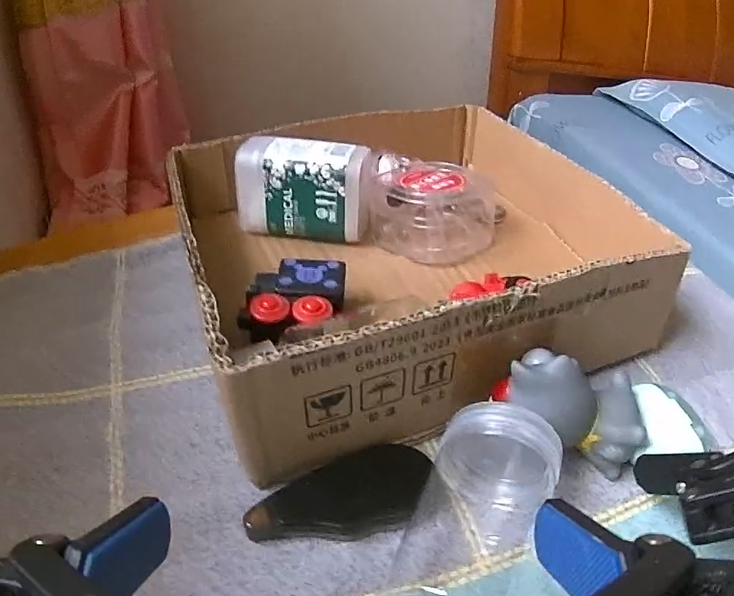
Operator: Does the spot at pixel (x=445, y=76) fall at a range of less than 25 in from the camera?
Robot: No.
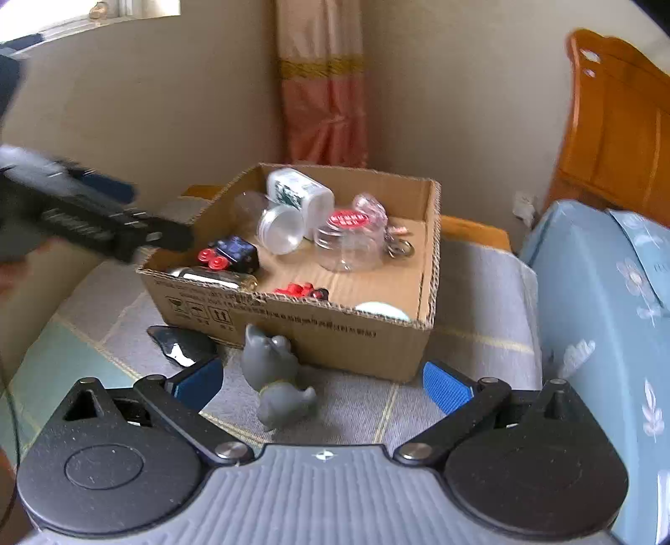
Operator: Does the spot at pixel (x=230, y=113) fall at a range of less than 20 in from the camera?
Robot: No.
